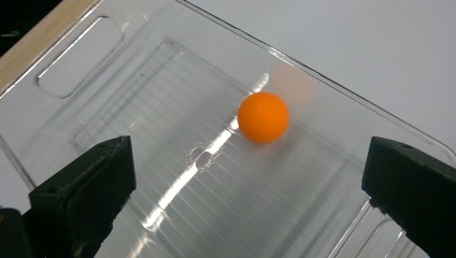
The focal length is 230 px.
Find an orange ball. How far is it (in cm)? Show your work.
Location: (264, 114)
Opposite edges: (238, 118), (289, 118)
Size in the image = 289 - 238 = 51 px
Physical size ~ 3.9 cm
Depth = focal length * physical size / size in the image = 230 * 3.9 / 51 = 17.6 cm
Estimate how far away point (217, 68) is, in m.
0.24
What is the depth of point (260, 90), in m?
0.22
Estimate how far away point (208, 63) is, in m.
0.24
